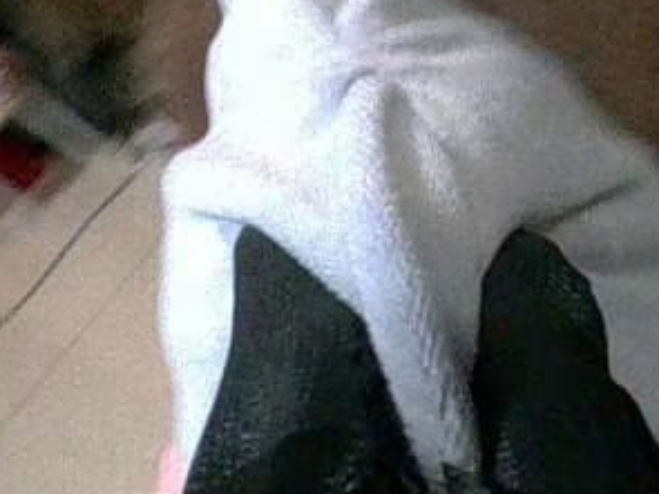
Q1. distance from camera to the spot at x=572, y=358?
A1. 2.6 inches

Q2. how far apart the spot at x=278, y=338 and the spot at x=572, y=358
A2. 0.8 inches

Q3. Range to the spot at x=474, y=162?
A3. 3.4 inches

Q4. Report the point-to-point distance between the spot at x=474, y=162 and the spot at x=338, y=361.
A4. 1.2 inches

